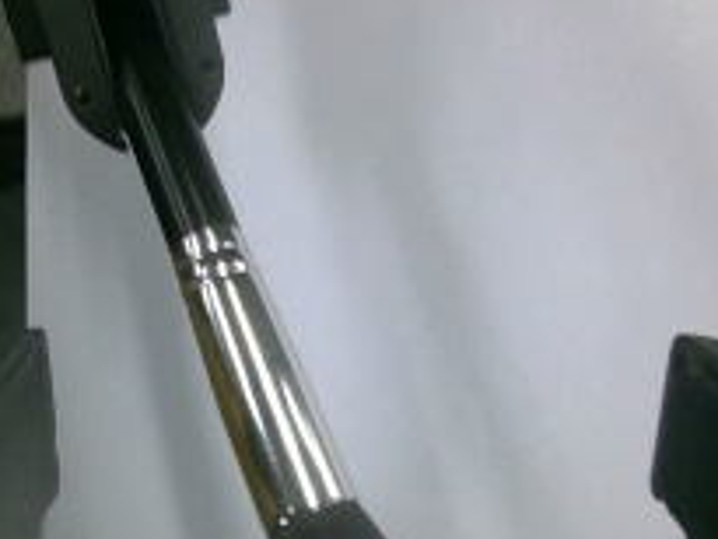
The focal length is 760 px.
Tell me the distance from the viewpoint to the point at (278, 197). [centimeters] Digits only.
21.6

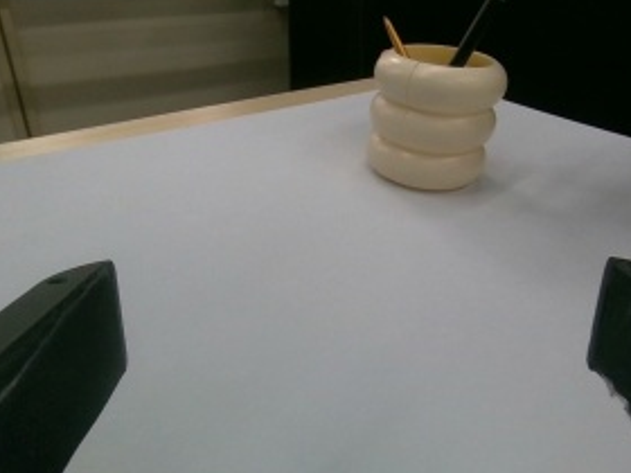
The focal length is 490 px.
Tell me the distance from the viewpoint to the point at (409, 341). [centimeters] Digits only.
25.3

